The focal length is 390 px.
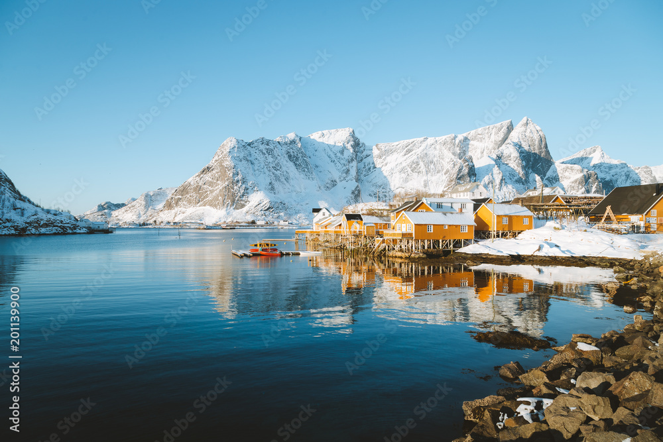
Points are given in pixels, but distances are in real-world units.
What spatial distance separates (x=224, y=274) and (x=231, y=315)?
790 inches

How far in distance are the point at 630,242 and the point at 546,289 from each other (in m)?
25.1

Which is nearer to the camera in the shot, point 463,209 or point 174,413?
point 174,413

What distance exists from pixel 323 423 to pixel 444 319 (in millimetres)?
12143

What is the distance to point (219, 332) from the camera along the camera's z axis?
60.2ft

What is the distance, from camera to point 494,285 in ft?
105

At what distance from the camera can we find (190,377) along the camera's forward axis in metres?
13.1

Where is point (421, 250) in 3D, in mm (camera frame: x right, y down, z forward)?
(12564, 4050, 53906)

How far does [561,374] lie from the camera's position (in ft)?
38.3

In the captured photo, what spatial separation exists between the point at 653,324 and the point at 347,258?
1706 inches

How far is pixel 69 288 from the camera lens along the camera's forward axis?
1234 inches

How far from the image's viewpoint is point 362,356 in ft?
50.0

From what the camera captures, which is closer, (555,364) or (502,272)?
(555,364)

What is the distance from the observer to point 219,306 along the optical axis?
2455 cm

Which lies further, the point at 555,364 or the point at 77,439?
the point at 555,364

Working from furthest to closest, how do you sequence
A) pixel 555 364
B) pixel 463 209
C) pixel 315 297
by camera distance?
pixel 463 209
pixel 315 297
pixel 555 364

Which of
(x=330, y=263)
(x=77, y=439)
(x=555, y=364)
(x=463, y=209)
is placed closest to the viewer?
(x=77, y=439)

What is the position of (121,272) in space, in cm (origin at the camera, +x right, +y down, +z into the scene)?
(-2278, 561, 4216)

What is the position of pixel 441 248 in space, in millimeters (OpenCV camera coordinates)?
(15569, 3857, 55094)

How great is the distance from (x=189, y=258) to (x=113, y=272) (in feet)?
56.7

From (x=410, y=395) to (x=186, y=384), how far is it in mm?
7113

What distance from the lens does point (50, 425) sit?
33.0ft

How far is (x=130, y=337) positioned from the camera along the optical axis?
17.5 meters
